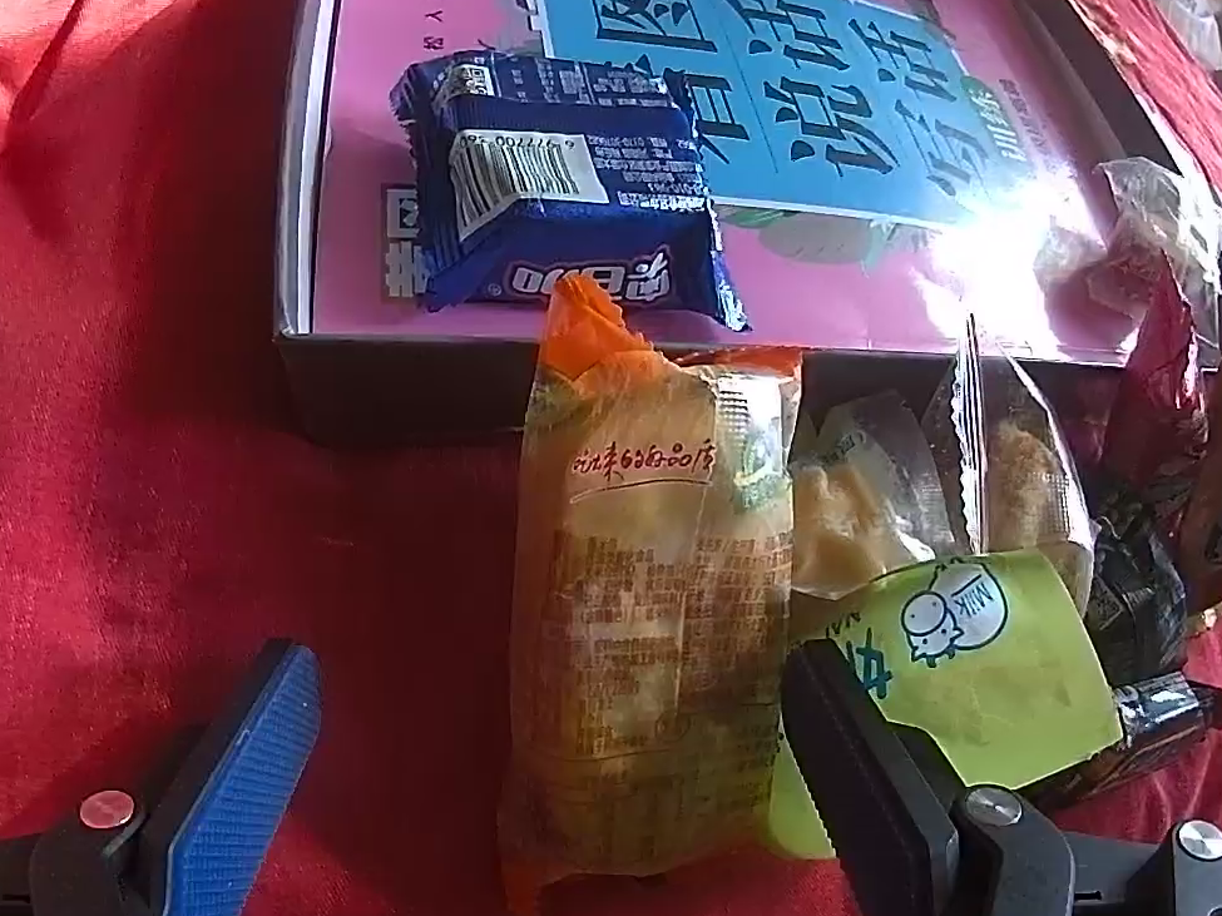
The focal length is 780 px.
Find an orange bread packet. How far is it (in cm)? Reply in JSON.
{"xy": [648, 632], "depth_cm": 11.2}
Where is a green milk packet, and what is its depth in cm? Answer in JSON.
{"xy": [989, 667], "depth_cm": 9.9}
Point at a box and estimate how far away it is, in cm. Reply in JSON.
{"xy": [399, 392], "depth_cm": 13.0}
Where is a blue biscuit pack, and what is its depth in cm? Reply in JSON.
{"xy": [574, 192], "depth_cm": 14.1}
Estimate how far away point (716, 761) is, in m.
0.115
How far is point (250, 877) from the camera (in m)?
0.080
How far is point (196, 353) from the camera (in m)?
0.139
